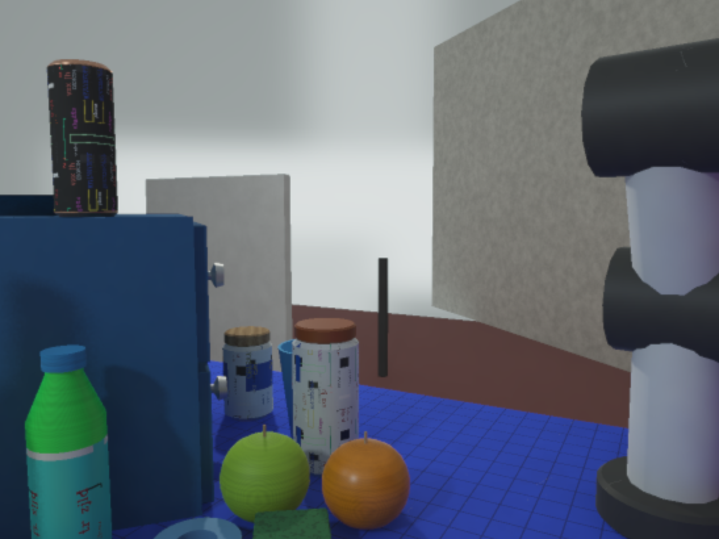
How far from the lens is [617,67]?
1.344 ft

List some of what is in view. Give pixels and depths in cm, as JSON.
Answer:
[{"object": "jar", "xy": [325, 388], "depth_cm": 57.0}, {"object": "plate", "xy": [12, 204], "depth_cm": 56.4}]

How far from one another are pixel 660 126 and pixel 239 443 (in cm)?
40.9

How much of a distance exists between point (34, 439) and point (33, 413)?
0.018 m

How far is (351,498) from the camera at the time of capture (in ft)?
1.525

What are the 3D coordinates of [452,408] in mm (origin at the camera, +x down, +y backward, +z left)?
(188, -788, -126)

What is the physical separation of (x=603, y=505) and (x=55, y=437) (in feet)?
1.449

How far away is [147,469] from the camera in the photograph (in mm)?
493

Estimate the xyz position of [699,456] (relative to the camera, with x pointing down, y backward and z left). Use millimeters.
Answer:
(149, -464, -270)

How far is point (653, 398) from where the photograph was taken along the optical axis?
0.475 m

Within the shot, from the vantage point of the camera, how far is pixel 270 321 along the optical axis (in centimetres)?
221.2

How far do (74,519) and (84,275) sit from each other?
0.598 ft

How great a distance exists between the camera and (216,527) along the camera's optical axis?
1.506ft

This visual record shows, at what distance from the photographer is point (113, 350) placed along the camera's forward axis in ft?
1.556

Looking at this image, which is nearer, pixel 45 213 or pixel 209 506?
pixel 209 506

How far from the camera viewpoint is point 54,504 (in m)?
0.409
